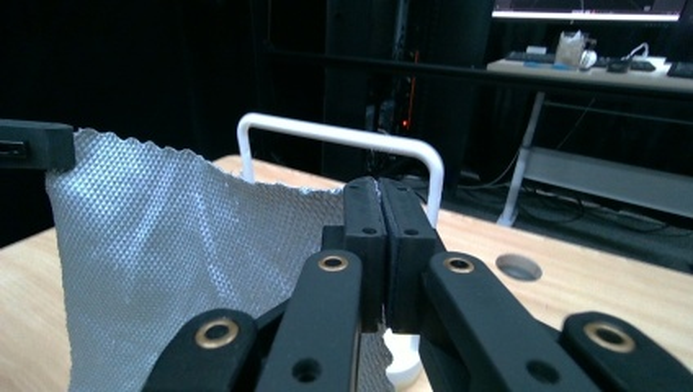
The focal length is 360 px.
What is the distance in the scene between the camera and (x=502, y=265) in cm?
41.2

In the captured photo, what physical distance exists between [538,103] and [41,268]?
154.2 cm

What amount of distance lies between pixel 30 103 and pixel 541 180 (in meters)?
1.79

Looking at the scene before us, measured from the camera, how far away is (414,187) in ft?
6.57

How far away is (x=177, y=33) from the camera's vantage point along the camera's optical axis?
1216mm

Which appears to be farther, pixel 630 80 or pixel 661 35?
pixel 661 35

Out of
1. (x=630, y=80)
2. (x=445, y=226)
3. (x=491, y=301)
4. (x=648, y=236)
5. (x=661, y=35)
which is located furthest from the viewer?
(x=648, y=236)

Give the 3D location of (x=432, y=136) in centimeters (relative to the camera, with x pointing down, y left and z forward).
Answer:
(-32.3, -46.4, 188.5)

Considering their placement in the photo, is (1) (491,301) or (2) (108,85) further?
(2) (108,85)

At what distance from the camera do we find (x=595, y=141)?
63.24 inches

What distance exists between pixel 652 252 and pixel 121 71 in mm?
2107

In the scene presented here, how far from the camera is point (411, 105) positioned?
2.07 m

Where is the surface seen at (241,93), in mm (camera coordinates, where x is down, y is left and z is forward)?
(-429, 431, 1469)

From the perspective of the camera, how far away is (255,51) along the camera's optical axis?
4.684 feet

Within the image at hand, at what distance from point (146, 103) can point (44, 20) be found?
0.33 metres

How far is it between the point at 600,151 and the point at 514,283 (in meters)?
1.60

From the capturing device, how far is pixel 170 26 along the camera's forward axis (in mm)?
1194

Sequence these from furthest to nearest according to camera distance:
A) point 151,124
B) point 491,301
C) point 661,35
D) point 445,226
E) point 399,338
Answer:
point 661,35, point 151,124, point 445,226, point 399,338, point 491,301

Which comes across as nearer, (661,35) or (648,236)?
(661,35)

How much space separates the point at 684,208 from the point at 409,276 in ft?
5.59

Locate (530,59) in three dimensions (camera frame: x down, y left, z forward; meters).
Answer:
(-0.464, -0.625, 1.188)

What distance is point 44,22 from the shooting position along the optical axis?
94.0 centimetres

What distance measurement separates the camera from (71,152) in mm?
187
